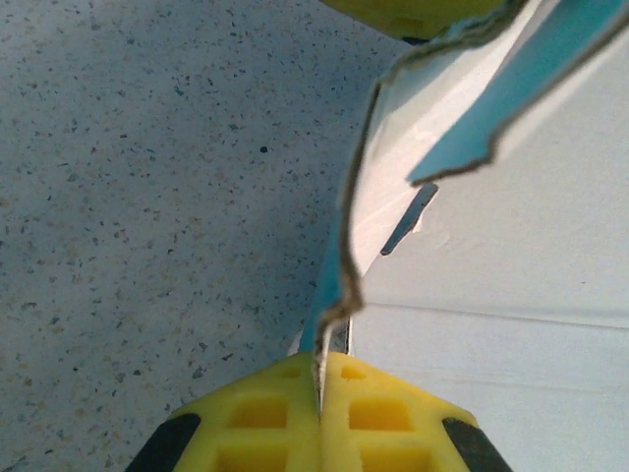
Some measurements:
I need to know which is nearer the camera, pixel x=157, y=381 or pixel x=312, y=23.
pixel x=157, y=381
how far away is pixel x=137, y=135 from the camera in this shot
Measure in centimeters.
17 cm
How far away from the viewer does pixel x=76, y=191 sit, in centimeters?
16 cm
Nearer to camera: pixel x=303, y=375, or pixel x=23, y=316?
pixel x=303, y=375
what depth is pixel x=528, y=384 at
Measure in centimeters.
17 cm
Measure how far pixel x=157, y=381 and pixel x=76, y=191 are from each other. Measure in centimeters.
8 cm
